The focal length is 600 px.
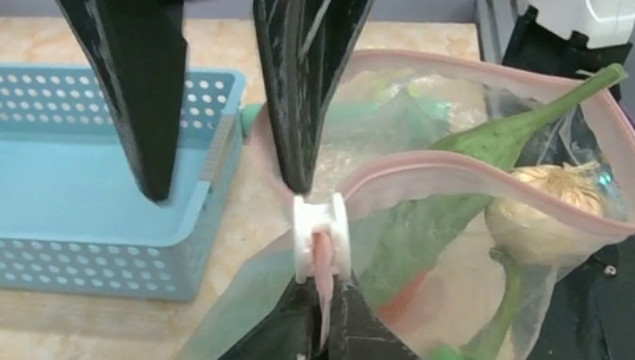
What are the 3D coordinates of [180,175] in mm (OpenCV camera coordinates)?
(-133, -4, 583)

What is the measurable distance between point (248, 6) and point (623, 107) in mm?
480

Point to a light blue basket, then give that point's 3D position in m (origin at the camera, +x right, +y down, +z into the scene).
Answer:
[20, 183], at (-0.291, 0.004, 0.586)

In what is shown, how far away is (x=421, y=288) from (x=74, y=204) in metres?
0.460

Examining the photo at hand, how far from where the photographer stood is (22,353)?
1.491 feet

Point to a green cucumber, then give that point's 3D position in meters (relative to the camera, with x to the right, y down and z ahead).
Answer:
(477, 141), at (0.051, -0.012, 0.192)

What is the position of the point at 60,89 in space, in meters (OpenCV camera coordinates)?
(-0.253, -0.088, 0.592)

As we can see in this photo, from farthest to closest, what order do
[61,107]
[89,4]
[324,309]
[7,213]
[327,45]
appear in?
[61,107] → [7,213] → [327,45] → [89,4] → [324,309]

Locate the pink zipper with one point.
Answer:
[527, 79]

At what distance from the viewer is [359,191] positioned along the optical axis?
0.160 meters

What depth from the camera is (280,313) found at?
0.358ft

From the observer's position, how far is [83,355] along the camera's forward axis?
0.452 m

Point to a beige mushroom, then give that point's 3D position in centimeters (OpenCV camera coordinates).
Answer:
[534, 234], at (6.9, 1.8, 18.9)

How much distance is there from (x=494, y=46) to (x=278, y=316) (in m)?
0.663

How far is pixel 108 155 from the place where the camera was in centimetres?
60.7

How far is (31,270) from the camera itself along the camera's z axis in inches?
18.43

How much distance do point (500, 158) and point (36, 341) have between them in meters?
0.409

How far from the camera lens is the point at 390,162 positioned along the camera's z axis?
17.0cm

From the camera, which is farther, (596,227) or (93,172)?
(93,172)

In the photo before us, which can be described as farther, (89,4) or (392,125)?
(392,125)

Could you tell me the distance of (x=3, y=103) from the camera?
2.003 ft
